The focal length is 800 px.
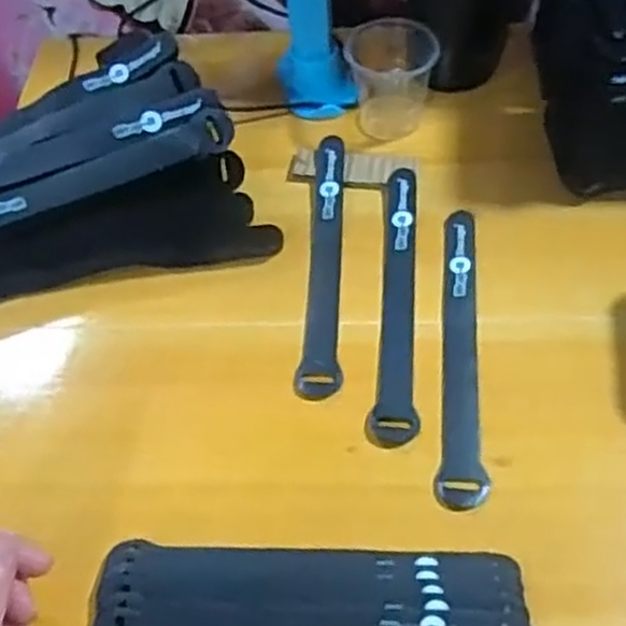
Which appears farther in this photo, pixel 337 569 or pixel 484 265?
pixel 484 265

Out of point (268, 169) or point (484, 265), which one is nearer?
point (484, 265)

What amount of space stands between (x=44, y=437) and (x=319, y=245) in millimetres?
205

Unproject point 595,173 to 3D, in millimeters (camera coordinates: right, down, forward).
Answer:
(185, -91, 517)

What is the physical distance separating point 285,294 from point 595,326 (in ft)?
0.62

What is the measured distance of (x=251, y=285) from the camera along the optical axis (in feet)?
1.70

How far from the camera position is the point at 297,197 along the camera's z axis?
1.823 ft

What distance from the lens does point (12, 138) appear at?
0.53 metres

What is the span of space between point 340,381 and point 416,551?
0.10 m

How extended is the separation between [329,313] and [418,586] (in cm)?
17.0

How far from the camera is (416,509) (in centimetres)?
41.6

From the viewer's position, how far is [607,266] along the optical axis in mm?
504

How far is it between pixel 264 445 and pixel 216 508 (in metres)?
0.04

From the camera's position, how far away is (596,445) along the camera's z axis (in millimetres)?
427

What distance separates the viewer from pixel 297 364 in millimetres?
472

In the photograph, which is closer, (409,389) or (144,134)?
(409,389)

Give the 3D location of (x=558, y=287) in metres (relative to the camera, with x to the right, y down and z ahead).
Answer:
(0.153, -0.016, 0.496)

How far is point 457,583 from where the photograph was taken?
1.271 ft

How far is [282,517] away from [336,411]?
0.215 ft

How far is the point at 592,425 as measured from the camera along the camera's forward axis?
0.43 m

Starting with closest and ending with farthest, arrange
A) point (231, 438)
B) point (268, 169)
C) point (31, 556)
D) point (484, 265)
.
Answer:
point (31, 556) < point (231, 438) < point (484, 265) < point (268, 169)

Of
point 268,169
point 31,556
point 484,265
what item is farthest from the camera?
point 268,169

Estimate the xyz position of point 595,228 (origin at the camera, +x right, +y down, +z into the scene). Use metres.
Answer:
(0.186, -0.056, 0.521)
